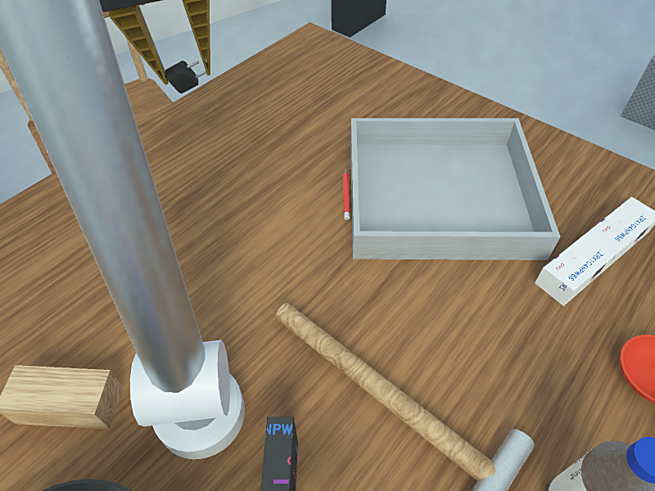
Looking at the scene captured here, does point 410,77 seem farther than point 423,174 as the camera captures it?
Yes

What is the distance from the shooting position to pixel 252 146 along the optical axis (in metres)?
0.852

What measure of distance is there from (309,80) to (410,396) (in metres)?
0.643

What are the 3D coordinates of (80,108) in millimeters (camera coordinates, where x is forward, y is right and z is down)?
(284, -139, -77)

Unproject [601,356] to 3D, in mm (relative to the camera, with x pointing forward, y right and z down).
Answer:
(607, 330, 133)

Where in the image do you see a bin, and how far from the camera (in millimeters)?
(447,191), 778 millimeters

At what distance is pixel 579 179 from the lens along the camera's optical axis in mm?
795

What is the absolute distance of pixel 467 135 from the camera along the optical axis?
83.0 centimetres

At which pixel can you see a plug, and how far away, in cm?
[182, 76], 67.6 cm

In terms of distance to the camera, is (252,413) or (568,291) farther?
(568,291)

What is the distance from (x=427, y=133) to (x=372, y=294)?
0.316 m

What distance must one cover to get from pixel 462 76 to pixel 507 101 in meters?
0.280

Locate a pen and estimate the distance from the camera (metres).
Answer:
(346, 195), 0.766 metres

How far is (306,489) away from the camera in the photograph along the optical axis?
518 millimetres

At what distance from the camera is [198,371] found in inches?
18.17

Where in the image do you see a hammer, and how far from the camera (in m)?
(414, 413), 0.540 m

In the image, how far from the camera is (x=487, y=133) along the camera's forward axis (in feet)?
2.714

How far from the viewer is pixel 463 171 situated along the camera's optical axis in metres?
0.805

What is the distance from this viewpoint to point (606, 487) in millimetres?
401

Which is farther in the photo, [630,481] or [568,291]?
[568,291]

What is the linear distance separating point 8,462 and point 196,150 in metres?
0.515
